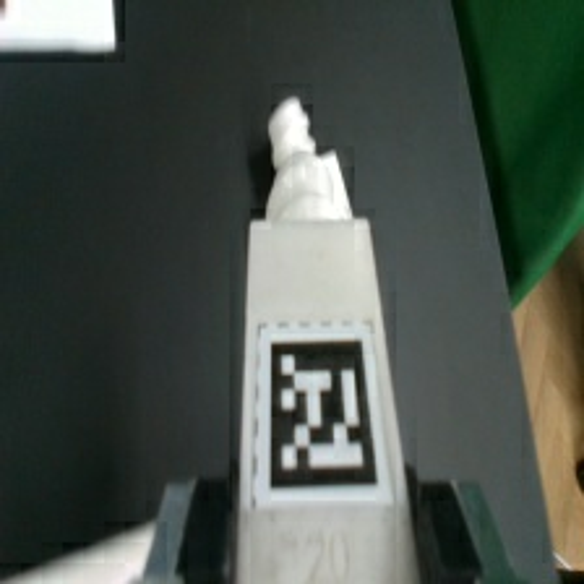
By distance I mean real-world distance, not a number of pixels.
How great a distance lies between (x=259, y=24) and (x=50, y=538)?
0.189 m

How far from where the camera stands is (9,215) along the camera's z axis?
191 millimetres

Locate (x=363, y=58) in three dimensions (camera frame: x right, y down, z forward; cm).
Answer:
(4.6, -8.7, 27.8)

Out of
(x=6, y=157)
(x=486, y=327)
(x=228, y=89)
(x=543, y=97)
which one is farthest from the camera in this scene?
(x=543, y=97)

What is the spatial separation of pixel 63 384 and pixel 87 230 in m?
0.043

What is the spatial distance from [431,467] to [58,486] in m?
0.196

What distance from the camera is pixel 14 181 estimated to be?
0.193m

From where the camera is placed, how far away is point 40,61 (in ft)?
0.676

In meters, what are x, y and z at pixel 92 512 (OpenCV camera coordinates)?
(-0.090, 0.056, 0.184)

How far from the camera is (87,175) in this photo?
8.08 inches

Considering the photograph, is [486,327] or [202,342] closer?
[202,342]

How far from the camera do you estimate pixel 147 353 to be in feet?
0.661

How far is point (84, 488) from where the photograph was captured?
0.184m

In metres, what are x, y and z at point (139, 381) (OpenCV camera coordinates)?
(-0.075, 0.026, 0.198)

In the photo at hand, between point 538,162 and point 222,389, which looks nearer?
point 222,389

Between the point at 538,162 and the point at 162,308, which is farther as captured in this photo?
the point at 538,162

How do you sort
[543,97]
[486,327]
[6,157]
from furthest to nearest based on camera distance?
[543,97], [486,327], [6,157]

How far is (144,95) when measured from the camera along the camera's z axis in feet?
0.728

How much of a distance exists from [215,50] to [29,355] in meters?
0.131

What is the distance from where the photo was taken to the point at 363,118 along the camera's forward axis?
0.886 feet

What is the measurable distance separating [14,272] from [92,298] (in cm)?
3.3

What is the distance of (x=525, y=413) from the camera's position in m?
0.276
